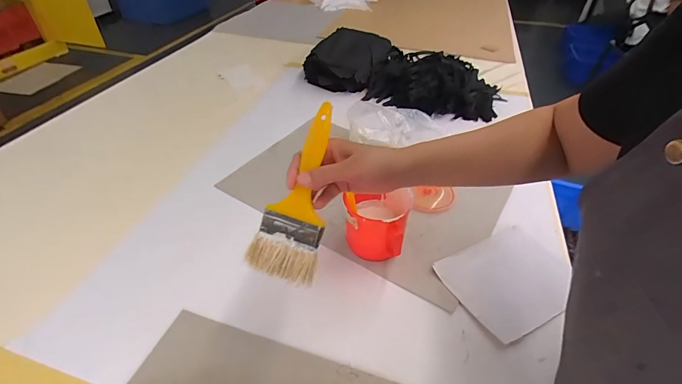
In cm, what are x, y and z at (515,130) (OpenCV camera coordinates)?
(20.5, -7.2, 41.6)

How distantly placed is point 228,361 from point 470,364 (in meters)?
0.34

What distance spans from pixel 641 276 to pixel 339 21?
185.8 cm

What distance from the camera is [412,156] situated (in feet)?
1.30

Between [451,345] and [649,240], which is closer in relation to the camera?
[649,240]

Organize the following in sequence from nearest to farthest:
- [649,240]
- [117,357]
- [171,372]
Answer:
[649,240]
[171,372]
[117,357]

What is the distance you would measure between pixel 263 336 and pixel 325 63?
83.7 cm

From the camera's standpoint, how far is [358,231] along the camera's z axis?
0.59 meters

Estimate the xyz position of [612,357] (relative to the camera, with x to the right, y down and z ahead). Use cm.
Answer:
(16.8, 10.2, 21.9)

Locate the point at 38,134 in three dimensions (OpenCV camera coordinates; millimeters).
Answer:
(-808, -154, 945)

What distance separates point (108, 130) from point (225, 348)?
973 mm

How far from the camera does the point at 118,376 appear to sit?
34.19 inches

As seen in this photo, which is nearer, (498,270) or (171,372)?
(171,372)

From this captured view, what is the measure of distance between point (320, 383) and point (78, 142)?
1.07 m

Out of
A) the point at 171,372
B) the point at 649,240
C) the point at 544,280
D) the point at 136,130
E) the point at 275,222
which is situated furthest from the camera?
the point at 136,130

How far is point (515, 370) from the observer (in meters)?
0.48

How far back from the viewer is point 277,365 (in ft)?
1.61

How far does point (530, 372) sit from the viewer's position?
481mm

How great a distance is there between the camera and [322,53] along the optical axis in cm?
110.8

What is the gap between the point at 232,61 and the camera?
135.5cm

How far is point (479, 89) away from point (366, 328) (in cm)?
84.1

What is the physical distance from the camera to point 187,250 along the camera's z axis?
3.069 feet

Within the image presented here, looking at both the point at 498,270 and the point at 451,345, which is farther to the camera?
the point at 498,270
